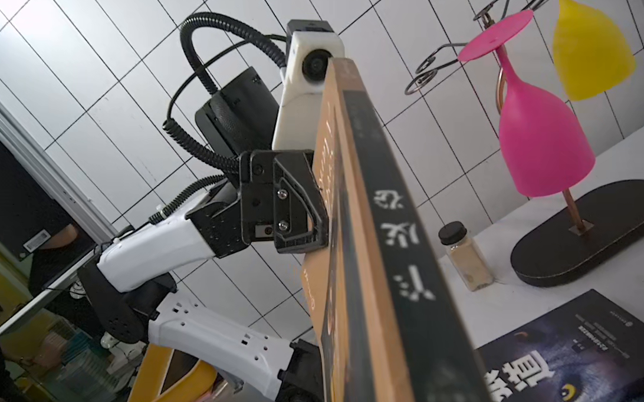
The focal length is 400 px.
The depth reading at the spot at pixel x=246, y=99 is 338 mm.
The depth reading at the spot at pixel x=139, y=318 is 513 mm.
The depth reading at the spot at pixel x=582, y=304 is 476 mm.
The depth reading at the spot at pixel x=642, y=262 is 506 mm.
